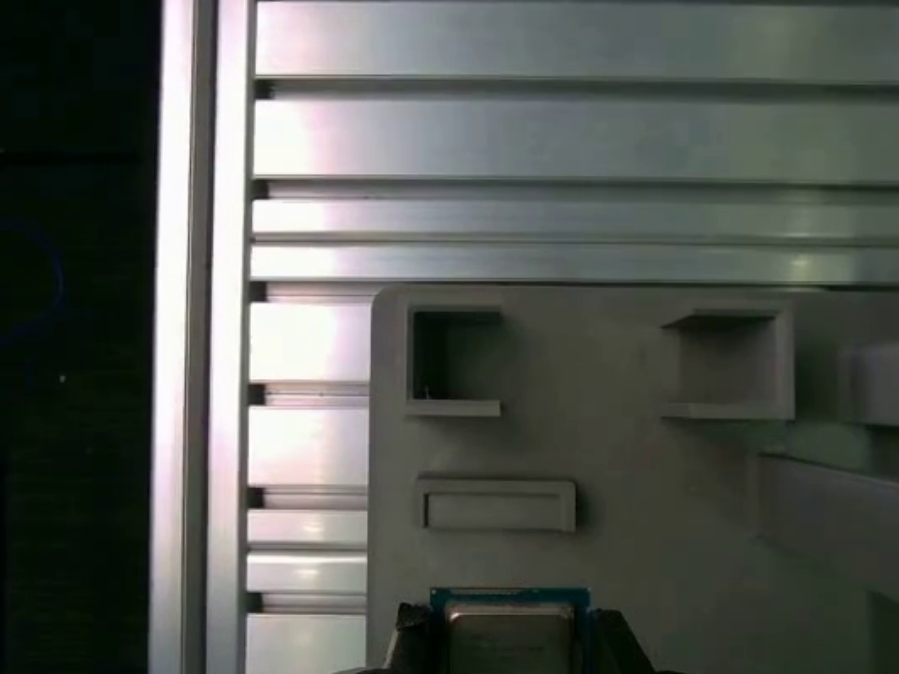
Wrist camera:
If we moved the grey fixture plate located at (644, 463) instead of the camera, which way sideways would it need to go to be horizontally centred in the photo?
Left.
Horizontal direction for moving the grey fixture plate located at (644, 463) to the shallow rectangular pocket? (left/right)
Left.
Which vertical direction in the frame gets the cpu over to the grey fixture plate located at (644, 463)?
Up.
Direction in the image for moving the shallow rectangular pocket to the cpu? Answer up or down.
Down.
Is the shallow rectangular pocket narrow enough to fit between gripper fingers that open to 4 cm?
Yes.
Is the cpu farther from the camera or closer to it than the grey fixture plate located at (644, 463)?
Closer.
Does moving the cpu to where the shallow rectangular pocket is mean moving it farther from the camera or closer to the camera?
Farther.
